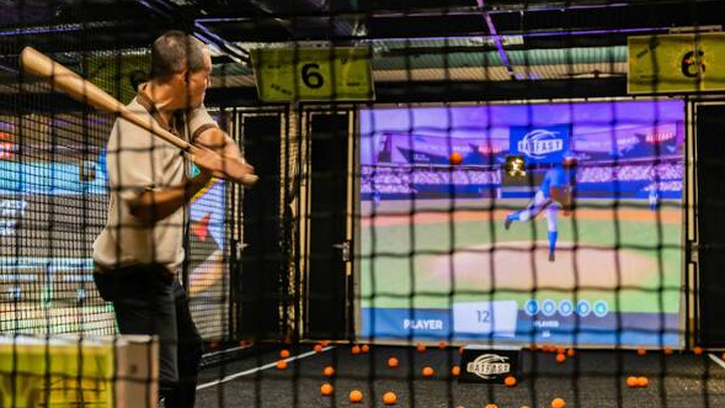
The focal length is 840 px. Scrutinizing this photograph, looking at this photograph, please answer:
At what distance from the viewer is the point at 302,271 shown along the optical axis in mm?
7581

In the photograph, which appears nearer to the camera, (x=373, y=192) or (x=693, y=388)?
(x=693, y=388)

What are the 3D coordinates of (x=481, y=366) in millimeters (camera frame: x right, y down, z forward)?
(687, 934, 4797)

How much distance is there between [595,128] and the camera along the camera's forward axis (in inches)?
275

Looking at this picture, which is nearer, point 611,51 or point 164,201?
point 164,201

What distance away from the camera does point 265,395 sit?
15.0 ft

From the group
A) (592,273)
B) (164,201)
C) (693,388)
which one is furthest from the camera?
(592,273)

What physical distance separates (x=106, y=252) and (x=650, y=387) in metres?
3.49

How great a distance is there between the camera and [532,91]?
7351 millimetres

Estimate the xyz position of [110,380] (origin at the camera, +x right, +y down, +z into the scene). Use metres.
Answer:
(-0.58, 0.40, 1.92)

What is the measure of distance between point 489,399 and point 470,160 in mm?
3218

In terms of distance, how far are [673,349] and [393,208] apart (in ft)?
8.45

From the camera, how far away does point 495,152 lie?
23.4 ft

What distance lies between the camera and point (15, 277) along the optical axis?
4871 millimetres

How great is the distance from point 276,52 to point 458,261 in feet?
8.70

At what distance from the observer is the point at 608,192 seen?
22.7ft

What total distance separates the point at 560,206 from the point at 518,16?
63.0 inches

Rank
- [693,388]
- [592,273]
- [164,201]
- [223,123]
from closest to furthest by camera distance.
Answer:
[164,201] < [693,388] < [223,123] < [592,273]

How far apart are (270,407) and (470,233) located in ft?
11.5

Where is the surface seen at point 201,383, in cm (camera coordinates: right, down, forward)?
(-96, 107, 499)

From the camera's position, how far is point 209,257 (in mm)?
6763

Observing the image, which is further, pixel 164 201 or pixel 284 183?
pixel 284 183

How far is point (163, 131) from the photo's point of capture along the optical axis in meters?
2.18
